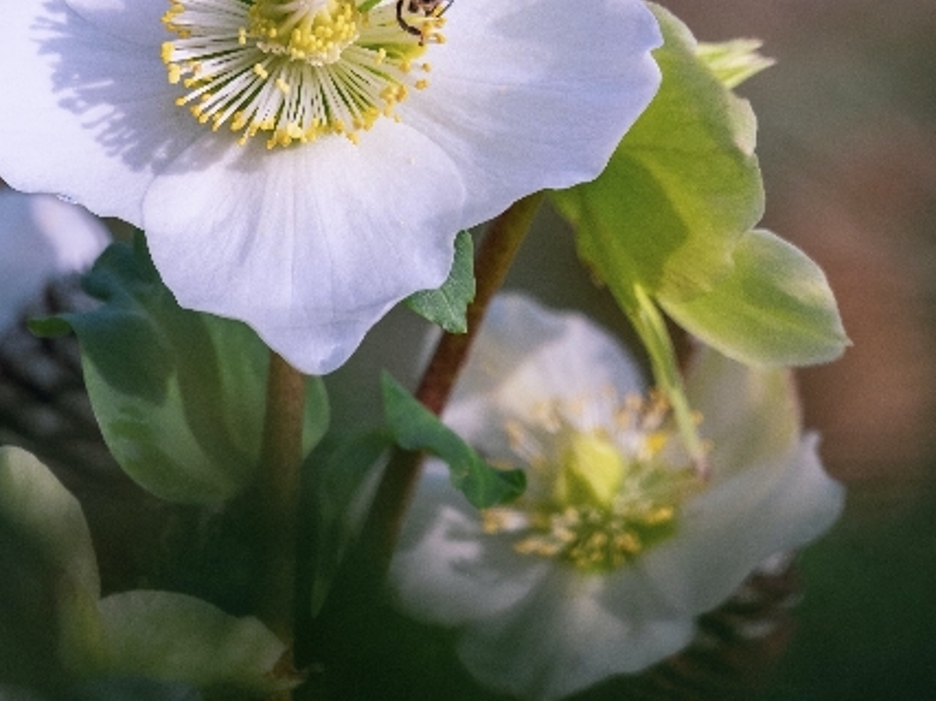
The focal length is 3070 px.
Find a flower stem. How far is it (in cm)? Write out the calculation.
Location: (443, 375)
Opposite edges: (373, 577), (527, 196)
Apparent size = sqrt((527 - 373)**2 + (577 - 196)**2) = 411 px
Real size ~ 3.9 cm
Depth = focal length * real size / apparent size = 3070 * 3.9 / 411 = 29.1 cm
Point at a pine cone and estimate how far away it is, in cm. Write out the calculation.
Location: (44, 397)
Opposite edges: (25, 307), (75, 493)
Apparent size = sqrt((75 - 25)**2 + (493 - 307)**2) = 193 px
Real size ~ 1.9 cm
Depth = focal length * real size / apparent size = 3070 * 1.9 / 193 = 30.2 cm
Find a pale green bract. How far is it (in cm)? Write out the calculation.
Location: (700, 228)
Opposite edges: (652, 9), (752, 364)
Apparent size = sqrt((752 - 652)**2 + (364 - 9)**2) = 369 px
Real size ~ 3.4 cm
Depth = focal length * real size / apparent size = 3070 * 3.4 / 369 = 28.3 cm
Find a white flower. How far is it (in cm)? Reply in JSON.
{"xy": [275, 16], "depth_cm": 31.9}
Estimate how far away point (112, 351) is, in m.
0.28
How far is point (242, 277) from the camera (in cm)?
27.4
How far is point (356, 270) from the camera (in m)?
0.28
